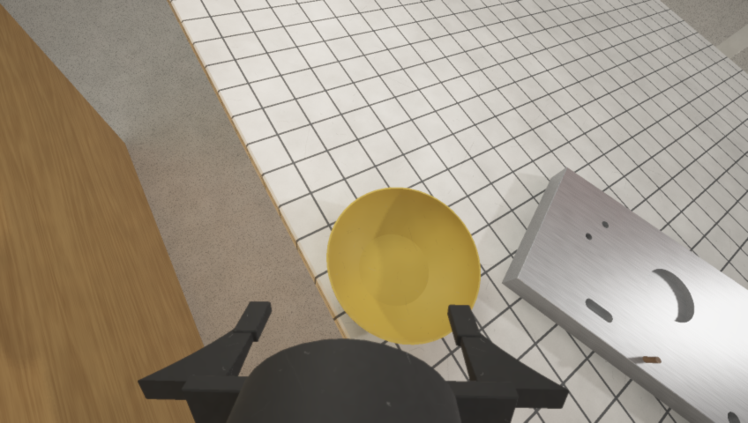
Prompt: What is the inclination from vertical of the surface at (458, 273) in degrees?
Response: 40°.

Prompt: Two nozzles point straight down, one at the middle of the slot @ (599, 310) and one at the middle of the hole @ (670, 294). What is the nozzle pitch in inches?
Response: 3 in.

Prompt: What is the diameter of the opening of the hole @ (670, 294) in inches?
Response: 2 in.

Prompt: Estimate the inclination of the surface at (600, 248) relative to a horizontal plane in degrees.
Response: 0°.

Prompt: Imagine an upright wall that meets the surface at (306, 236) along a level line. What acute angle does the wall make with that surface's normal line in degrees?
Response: 0°.

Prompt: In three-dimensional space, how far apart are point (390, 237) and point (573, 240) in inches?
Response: 7 in.

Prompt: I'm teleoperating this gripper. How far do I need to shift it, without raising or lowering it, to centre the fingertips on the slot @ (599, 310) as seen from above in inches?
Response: 9 in.

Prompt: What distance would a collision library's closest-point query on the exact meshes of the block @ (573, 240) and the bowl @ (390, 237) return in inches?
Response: 2 in.

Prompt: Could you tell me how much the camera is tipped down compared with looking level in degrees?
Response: 63°.

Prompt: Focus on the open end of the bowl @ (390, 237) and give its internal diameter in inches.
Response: 5 in.

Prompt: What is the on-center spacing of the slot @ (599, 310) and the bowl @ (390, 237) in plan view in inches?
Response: 7 in.

